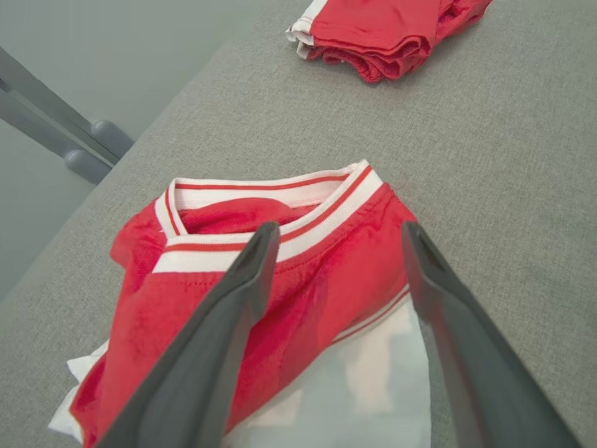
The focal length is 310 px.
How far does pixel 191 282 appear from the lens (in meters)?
0.138

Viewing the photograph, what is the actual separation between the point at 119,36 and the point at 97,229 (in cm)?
42.1

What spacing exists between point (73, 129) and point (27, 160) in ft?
0.280

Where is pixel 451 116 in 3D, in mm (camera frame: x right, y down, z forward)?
(135, -95, 253)

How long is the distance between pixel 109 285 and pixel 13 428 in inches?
4.71

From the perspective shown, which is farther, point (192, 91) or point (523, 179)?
point (192, 91)

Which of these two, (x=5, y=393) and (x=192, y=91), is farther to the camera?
(x=192, y=91)

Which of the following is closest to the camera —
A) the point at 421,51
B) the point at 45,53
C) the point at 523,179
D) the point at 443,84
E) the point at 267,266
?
the point at 267,266

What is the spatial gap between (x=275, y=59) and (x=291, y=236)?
26.4 cm

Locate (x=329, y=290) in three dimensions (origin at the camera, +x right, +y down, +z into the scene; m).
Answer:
(0.016, 0.033, 0.151)

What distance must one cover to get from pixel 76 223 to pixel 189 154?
13.7 centimetres

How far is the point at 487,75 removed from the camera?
0.266 meters

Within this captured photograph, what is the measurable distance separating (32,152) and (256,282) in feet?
1.992

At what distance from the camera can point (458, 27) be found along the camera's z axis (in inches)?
10.35

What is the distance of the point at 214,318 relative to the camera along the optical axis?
71 mm

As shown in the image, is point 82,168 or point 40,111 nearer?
point 40,111

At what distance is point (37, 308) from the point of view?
0.921ft

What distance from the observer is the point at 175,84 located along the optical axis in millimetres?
657

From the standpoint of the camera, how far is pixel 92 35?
502mm

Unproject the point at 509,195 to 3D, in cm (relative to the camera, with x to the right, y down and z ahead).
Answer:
(16.3, -2.2, 21.8)

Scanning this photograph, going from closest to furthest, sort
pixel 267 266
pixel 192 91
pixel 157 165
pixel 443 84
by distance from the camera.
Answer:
1. pixel 267 266
2. pixel 443 84
3. pixel 157 165
4. pixel 192 91

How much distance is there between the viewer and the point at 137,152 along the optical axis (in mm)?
342

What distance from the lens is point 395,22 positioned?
0.854 feet
